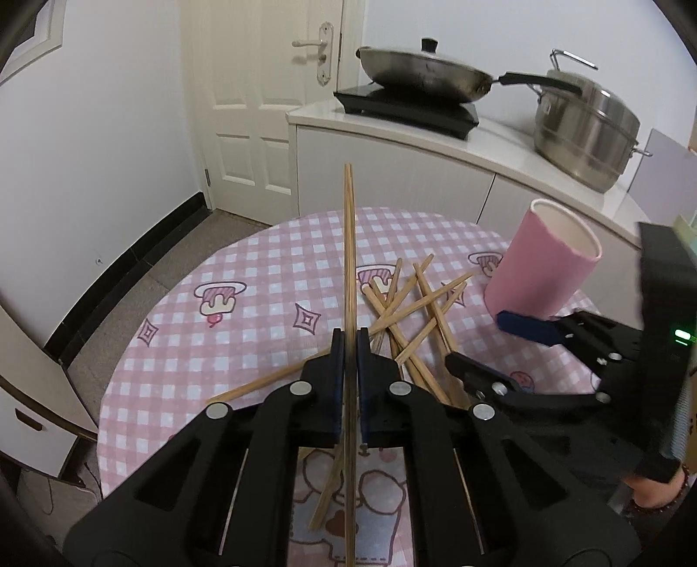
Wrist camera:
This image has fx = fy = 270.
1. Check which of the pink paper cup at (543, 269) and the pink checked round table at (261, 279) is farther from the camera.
pink checked round table
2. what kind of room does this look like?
a kitchen
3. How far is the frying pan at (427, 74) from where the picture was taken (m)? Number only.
0.403
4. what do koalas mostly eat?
koalas mostly eat eucalyptus leaves.
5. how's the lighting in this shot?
bright and fairly even
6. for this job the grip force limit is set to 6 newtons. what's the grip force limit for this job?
the grip force limit is 6 newtons.
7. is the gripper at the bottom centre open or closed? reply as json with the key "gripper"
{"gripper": "closed"}
